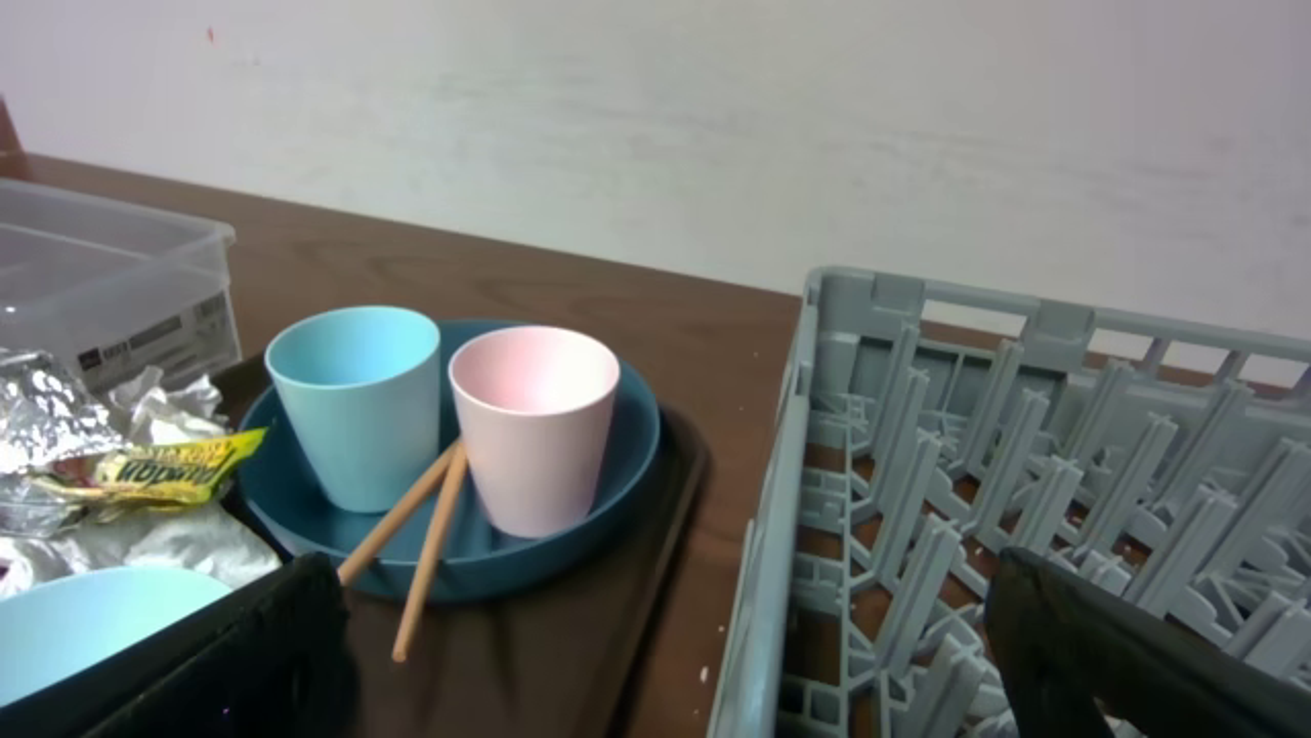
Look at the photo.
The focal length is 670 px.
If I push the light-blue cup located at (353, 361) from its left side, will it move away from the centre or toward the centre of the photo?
Toward the centre.

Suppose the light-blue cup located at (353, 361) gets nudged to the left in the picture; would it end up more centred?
No.

